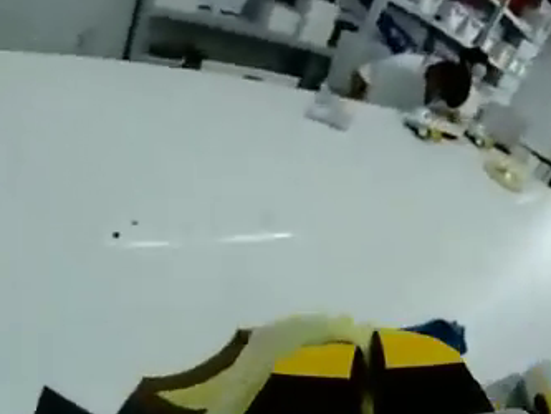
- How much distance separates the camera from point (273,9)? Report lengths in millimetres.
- 2013 millimetres or so.
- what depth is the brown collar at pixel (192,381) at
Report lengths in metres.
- It's about 0.299 metres away.
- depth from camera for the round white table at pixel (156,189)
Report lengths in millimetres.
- I'd say 496 millimetres.
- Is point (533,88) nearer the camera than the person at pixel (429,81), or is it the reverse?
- The person at pixel (429,81) sits closer.
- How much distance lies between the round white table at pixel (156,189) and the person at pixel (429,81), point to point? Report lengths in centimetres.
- Estimated: 153.3 centimetres.
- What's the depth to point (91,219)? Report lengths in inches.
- Somewhere near 16.0 inches.
